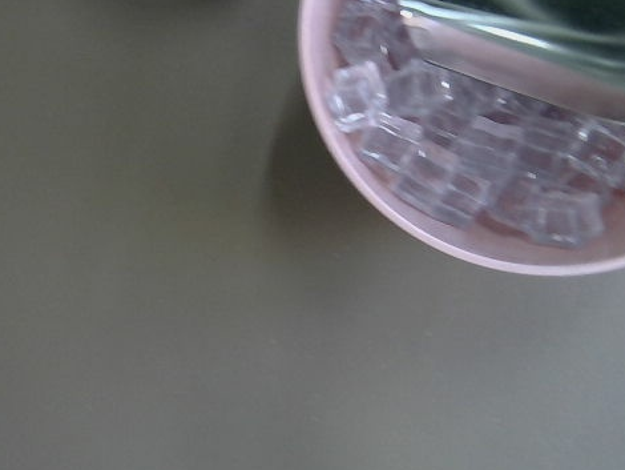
Question: In the actual world, the spot at pixel x=415, y=417 is how far from the spot at pixel x=206, y=187? (Unit: inches)
Answer: 6.7 in

Question: Estimate, in the real 3D scene, the distance from the spot at pixel x=521, y=421 to the spot at pixel x=362, y=269. (Unit: inches)
Answer: 4.5 in

Question: camera to the spot at pixel x=197, y=250 distance pls
(Unit: inches)
Answer: 13.6 in

Question: I want to know how far the spot at pixel x=362, y=269 is from the camera. (Unit: inches)
Answer: 13.3 in

Question: I want to know how far the spot at pixel x=96, y=217 is from the spot at pixel x=197, y=250. (Unit: inches)
Answer: 2.4 in

